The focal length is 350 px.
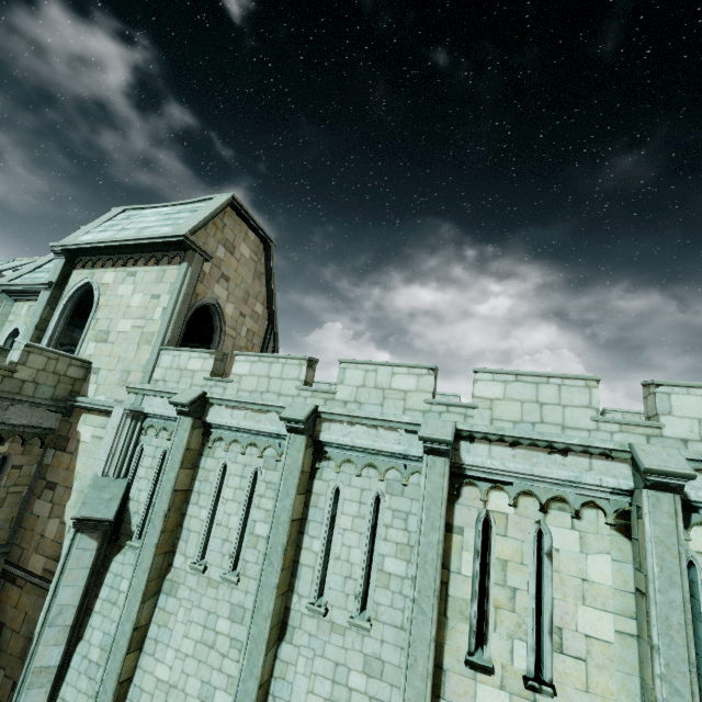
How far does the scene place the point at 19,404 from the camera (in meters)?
10.0

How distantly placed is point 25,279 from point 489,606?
19.6 metres

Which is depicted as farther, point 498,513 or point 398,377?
point 398,377

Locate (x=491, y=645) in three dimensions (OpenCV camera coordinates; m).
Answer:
(2.54, 5.31, 6.33)

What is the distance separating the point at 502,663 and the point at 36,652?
10507 millimetres

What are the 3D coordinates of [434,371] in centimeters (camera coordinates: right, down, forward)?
(192, 46, 803)

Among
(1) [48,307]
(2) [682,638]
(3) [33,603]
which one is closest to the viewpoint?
(2) [682,638]

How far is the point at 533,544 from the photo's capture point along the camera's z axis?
21.6 feet

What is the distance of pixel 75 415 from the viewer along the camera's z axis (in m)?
11.3

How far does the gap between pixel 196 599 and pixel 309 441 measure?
4.57 metres

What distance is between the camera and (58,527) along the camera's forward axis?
33.1 ft

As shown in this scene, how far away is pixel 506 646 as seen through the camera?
6.26 metres

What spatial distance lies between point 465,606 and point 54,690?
32.6 feet

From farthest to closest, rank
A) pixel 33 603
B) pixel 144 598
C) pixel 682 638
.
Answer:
1. pixel 33 603
2. pixel 144 598
3. pixel 682 638

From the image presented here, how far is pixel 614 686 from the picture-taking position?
5676mm

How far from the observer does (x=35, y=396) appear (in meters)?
10.4

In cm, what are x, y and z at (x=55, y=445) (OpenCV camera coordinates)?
(-942, 302, 1118)

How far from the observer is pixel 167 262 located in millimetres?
12156

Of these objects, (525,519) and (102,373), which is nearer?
(525,519)

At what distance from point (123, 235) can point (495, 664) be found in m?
16.1

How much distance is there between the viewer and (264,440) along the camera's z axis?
9039 mm

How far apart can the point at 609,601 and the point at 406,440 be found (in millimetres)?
4317

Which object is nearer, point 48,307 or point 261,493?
point 261,493
